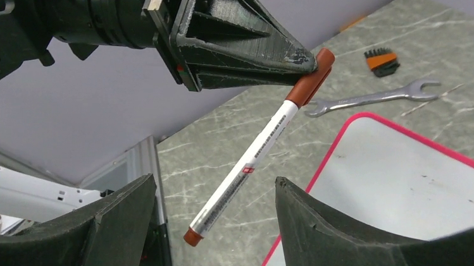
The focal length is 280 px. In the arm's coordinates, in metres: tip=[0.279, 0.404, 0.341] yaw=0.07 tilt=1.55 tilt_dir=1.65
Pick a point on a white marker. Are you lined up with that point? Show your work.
White marker: pixel (254, 155)
Spot straight below the gripper: (221, 189)
Gap right in the image ≈ 0.022 m
Gap up in the image ≈ 0.016 m
Image right, in the arm's axes = (cos(yaw), sin(yaw)) = (cos(0.07), sin(0.07)) = (0.998, 0.070)
Image up, in the arm's axes = (-sin(yaw), cos(yaw)) = (-0.070, 0.998)
Move = gap right × image right + gap up × image up = 0.022 × (0.998, 0.070) + 0.016 × (-0.070, 0.998) = (0.021, 0.018) m
Target = tip + move = (0.279, 0.404) + (0.021, 0.018) = (0.300, 0.422) m
Length of the move = √(0.021² + 0.018²) = 0.028 m
Lined up (within 0.02 m)? 0.028 ≥ 0.02, so no
